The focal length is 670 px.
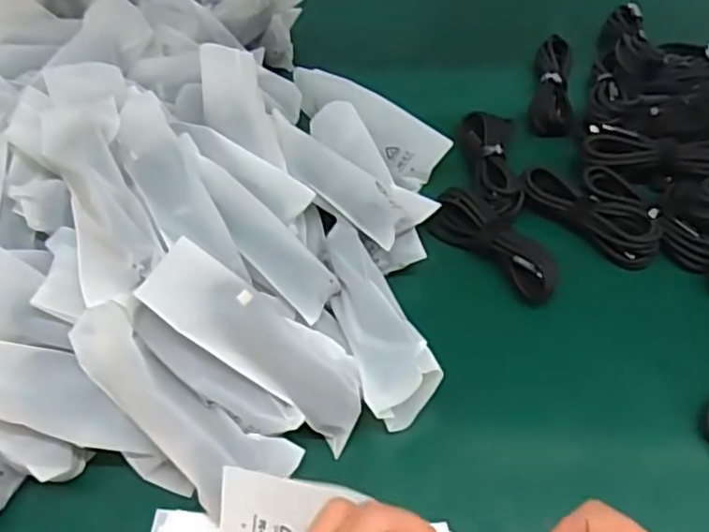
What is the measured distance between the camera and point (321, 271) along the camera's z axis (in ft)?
1.43

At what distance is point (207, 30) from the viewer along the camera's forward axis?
579 mm

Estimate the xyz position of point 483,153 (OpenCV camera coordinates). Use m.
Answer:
(0.101, -0.088, 0.522)

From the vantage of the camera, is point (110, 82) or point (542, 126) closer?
point (110, 82)

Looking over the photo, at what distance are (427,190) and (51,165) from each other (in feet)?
0.88

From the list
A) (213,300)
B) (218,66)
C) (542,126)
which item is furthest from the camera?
(542,126)

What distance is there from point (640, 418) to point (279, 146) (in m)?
0.30

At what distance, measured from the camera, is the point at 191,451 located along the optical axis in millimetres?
373

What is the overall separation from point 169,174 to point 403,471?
234mm

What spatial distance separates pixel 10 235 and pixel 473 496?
0.33 meters

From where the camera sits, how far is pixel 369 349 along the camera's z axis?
41.2cm

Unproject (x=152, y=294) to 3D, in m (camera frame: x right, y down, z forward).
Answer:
(-0.111, 0.016, 0.368)

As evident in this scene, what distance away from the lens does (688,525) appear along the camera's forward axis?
0.36 m

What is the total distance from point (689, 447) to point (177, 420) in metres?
0.30

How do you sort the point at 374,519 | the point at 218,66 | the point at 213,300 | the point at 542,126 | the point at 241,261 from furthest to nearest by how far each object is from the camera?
the point at 542,126, the point at 218,66, the point at 241,261, the point at 213,300, the point at 374,519

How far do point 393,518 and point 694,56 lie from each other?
1.593 feet

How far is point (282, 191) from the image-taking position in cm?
46.3

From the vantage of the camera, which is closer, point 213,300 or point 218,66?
point 213,300

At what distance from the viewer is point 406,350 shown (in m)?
0.41

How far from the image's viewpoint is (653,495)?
37.2cm

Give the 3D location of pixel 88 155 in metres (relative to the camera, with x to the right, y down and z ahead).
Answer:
(-0.161, -0.067, 0.404)

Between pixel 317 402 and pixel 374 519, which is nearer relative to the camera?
pixel 374 519

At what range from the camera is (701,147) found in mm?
483
